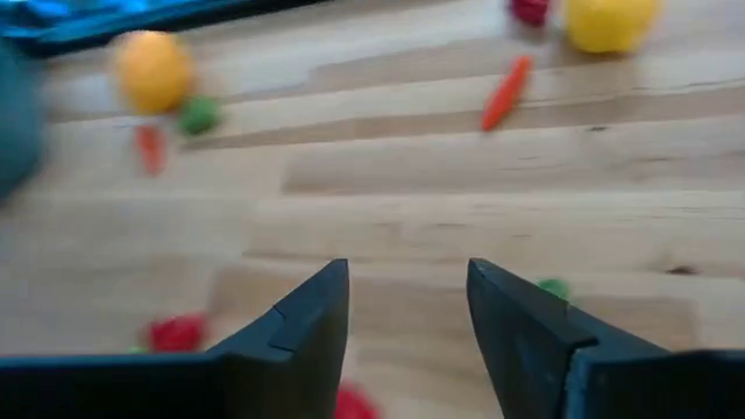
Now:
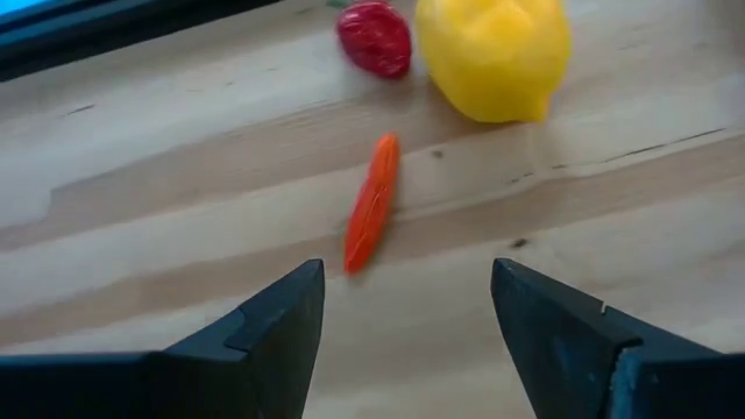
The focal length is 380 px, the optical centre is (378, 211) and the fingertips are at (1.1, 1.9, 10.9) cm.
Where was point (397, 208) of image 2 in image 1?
[521, 100]
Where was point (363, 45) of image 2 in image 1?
[518, 1]
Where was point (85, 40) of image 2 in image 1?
out of view
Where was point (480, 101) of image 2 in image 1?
[587, 34]
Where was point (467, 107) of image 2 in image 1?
[580, 41]
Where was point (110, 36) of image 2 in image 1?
out of view
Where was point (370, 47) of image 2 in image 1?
[523, 1]
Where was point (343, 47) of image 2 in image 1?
[506, 2]
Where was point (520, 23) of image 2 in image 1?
out of view
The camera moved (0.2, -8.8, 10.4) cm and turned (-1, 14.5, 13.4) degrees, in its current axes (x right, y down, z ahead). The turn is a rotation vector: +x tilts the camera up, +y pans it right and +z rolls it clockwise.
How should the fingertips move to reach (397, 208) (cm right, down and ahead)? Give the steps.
In image 1: (521, 100)
Lens distortion: small
With the camera's turn undone = (521, 100) rotated by (1, -14.5, -13.4) degrees = (392, 81)
Disparity in y = 81 - 208 = -127 px
Pixels from centre = 81 - 211 = -130 px
Depth = (focal length × move down - pixels from centre × move ahead) / disparity = (380 × (-8.8) - (-130) × 10.4) / (-127) = (-3344 - (-1352)) / (-127) = -1992 / (-127) = 15.7 cm
Right of the camera = (x - centre x) × depth / focal length = (397 - 378) × 15.7 / 380 = 0.8 cm
Down from the camera = (y - centre y) × depth / focal length = (208 - 211) × 15.7 / 380 = -0.1 cm
Offset = (right, down, depth) - fingertips = (0.8, -0.1, 15.7) - (1.1, 1.9, 10.9) = (-0.3, -2.0, 4.8) cm
Would closing now pinch that exact spot? no
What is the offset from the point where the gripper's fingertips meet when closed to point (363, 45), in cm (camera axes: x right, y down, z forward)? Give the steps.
In image 1: (518, 1)
Lens distortion: small
With the camera's turn undone = (518, 1) rotated by (1, -14.5, -13.4) degrees = (367, -14)
Disparity in y = -14 - 45 = -59 px
Pixels from centre = -14 - 211 = -225 px
Depth = (focal length × move down - pixels from centre × move ahead) / disparity = (380 × (-8.8) - (-225) × 10.4) / (-59) = (-3344 - (-2340)) / (-59) = -1004 / (-59) = 17.0 cm
Right of the camera = (x - centre x) × depth / focal length = (363 - 378) × 17.0 / 380 = -0.7 cm
Down from the camera = (y - centre y) × depth / focal length = (45 - 211) × 17.0 / 380 = -7.4 cm
Offset = (right, down, depth) - fingertips = (-0.7, -7.4, 17.0) - (1.1, 1.9, 10.9) = (-1.8, -9.3, 6.1) cm
Would closing now pinch that exact spot? no
